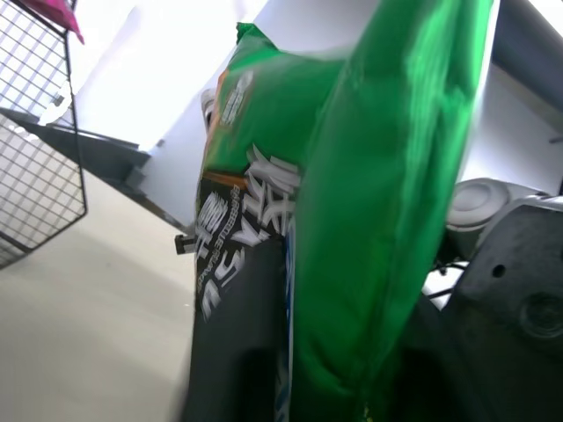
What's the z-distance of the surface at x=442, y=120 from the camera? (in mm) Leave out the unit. 67
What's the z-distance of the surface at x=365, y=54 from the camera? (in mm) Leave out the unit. 71
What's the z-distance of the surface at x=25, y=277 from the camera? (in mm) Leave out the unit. 326
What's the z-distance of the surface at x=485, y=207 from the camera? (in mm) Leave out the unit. 293
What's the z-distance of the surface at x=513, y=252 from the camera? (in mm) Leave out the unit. 227
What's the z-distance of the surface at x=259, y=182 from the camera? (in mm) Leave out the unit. 111
